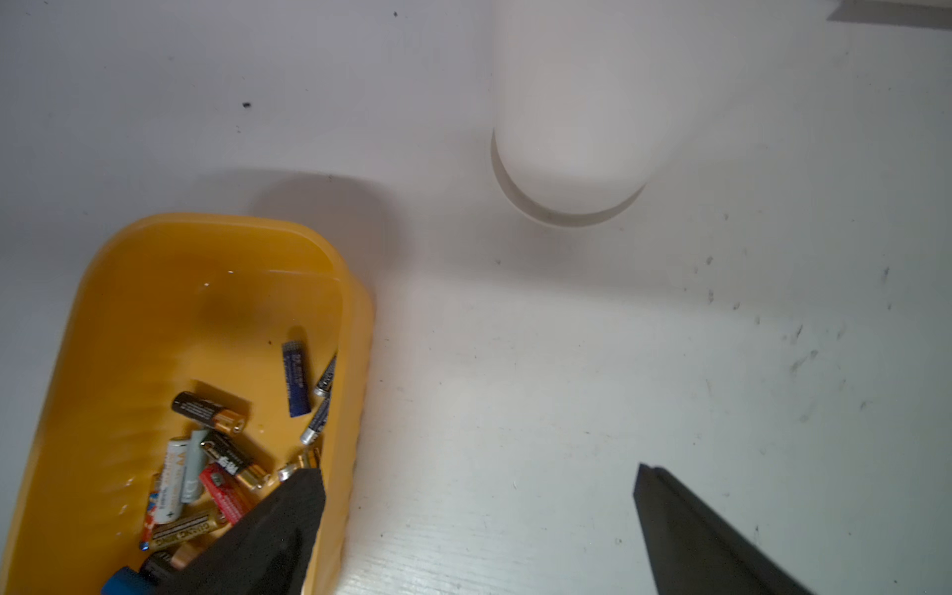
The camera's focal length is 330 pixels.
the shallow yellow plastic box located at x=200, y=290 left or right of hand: left
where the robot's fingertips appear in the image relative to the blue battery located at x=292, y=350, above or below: below
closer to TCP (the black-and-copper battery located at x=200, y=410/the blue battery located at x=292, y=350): blue battery
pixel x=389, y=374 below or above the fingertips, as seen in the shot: above
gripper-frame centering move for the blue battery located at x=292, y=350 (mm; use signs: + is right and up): [-130, -49]
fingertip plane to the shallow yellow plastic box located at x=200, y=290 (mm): 160
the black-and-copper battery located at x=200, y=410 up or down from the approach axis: down
